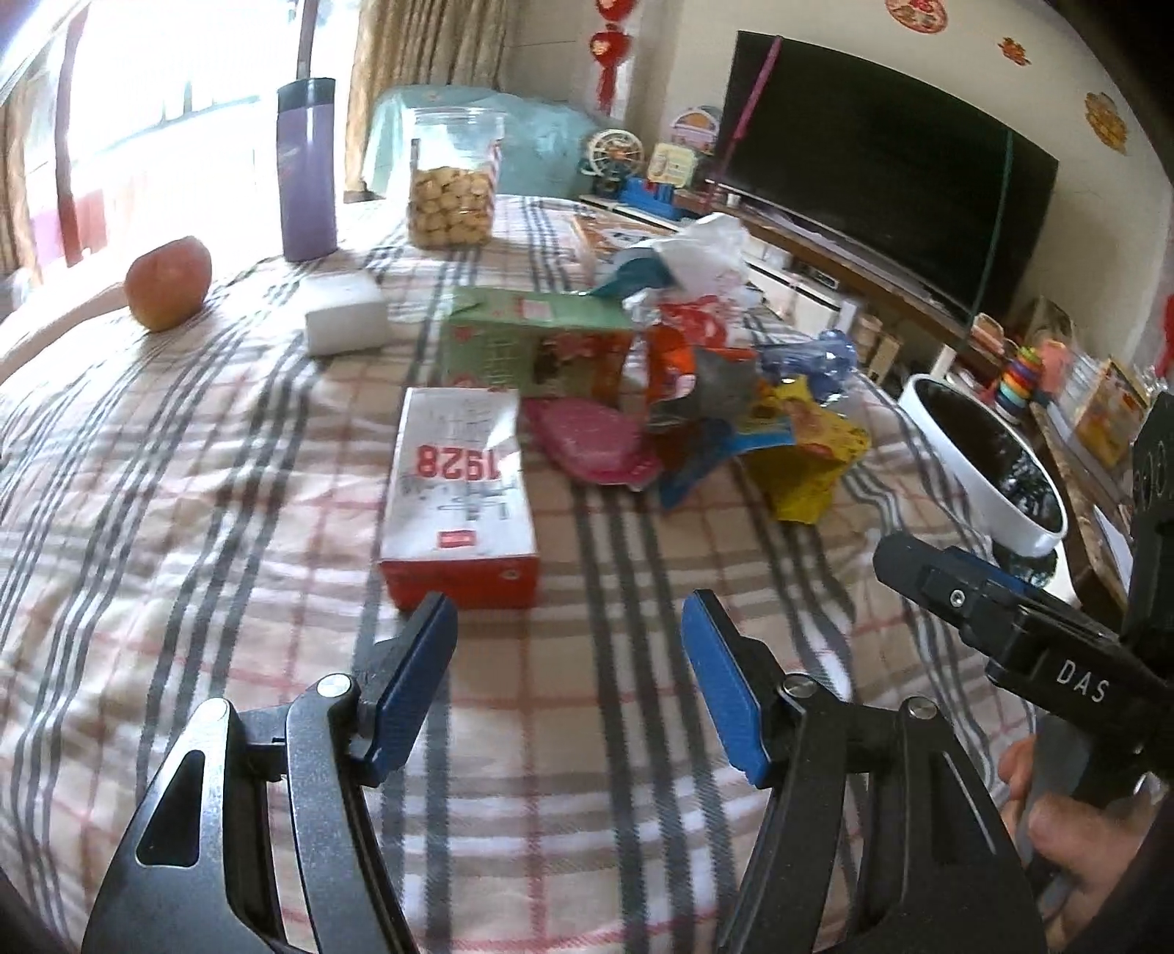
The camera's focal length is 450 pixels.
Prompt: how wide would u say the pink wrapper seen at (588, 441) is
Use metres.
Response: Just about 0.055 metres.

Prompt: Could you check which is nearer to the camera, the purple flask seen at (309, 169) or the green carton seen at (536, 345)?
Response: The green carton is the nearer one.

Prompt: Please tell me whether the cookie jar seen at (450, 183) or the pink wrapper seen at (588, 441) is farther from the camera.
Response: I'd go with the cookie jar.

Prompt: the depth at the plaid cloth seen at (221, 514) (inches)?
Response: The plaid cloth seen at (221, 514) sits about 6.0 inches away.

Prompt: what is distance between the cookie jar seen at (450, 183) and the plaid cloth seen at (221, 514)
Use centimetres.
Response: Estimated: 36.0 centimetres.

